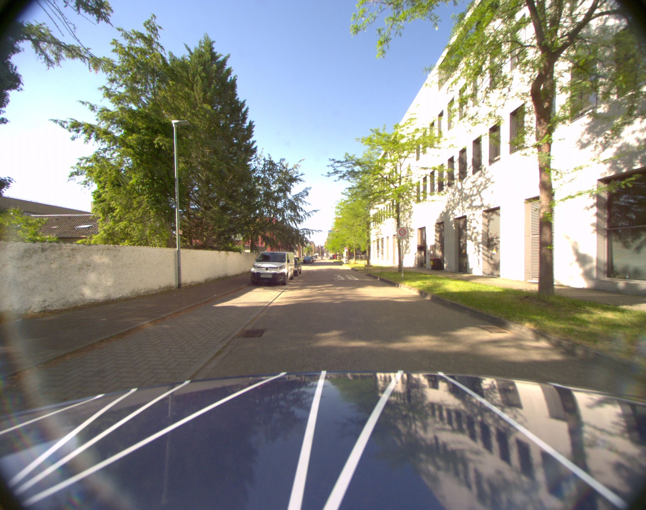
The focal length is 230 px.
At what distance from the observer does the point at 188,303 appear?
24.5 feet

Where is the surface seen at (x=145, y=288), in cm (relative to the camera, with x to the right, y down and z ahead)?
(-640, 112, 811)

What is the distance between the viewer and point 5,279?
4971 mm

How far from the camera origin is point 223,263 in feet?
47.5

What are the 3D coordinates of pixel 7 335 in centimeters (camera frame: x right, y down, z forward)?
(-616, 152, 441)

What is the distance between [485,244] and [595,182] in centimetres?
631

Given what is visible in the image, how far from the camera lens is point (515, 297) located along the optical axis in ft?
23.6

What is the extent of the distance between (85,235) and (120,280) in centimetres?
2015

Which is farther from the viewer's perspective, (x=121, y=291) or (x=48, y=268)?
(x=121, y=291)

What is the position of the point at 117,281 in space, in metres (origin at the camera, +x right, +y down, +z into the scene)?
(-6.44, 0.75, 7.06)

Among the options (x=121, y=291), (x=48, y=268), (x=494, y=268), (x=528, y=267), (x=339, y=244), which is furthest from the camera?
(x=339, y=244)

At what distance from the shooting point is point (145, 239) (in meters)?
11.9

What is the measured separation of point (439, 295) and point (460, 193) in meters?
12.1

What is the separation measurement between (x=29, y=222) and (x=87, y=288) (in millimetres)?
3462

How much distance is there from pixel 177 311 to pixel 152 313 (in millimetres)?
556

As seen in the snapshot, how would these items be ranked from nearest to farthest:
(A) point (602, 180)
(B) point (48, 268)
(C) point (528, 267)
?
(B) point (48, 268) → (A) point (602, 180) → (C) point (528, 267)

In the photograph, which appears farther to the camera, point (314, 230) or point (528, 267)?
point (314, 230)

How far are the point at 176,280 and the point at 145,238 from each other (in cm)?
268

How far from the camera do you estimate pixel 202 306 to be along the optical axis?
23.9ft

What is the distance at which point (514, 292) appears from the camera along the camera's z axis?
28.8 feet

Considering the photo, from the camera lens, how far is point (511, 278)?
12.5 m

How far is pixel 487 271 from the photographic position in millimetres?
14601

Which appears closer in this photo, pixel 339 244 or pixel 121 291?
pixel 121 291
